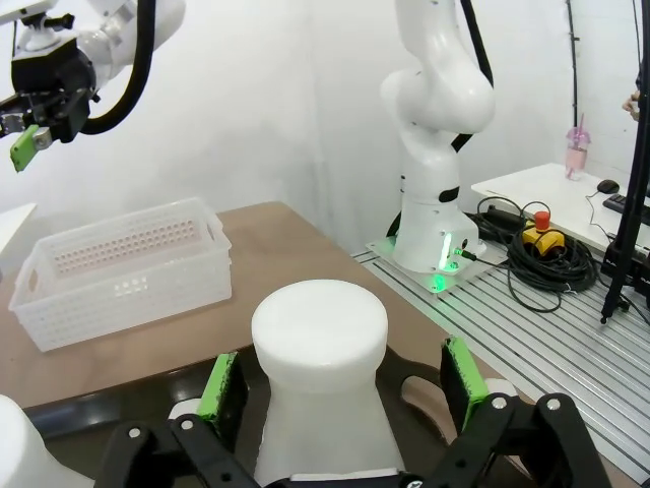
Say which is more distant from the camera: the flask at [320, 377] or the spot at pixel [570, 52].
the spot at pixel [570, 52]
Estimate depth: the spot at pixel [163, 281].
about 380mm
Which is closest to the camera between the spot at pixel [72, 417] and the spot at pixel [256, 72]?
the spot at pixel [72, 417]
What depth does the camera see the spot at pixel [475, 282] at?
about 758mm
